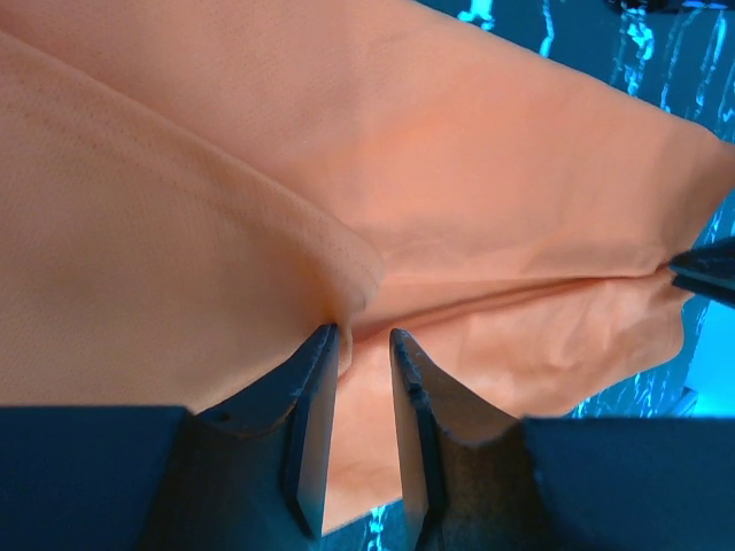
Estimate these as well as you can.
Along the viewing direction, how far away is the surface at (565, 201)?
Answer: roughly 24.3 cm
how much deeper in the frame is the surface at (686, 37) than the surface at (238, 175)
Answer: roughly 13.7 cm
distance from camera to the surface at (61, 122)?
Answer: roughly 10.7 cm
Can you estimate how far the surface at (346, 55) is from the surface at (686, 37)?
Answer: roughly 25.1 cm
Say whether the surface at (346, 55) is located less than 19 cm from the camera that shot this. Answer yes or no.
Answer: yes
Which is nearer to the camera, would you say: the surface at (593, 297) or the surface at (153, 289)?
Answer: the surface at (153, 289)
